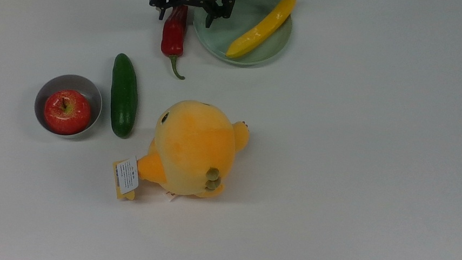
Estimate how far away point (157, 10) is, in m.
0.899
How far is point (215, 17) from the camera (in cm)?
89.5
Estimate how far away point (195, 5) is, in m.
0.870
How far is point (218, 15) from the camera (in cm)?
89.5
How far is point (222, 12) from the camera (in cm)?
89.1
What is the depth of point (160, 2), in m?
0.877
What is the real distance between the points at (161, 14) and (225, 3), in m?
0.124
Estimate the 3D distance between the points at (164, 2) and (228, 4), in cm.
11.5
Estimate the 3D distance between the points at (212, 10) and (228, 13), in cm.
3.3
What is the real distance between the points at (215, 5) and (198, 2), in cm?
5.0
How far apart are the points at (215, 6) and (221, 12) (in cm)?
1.8
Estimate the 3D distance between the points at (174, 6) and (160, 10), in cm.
4.0
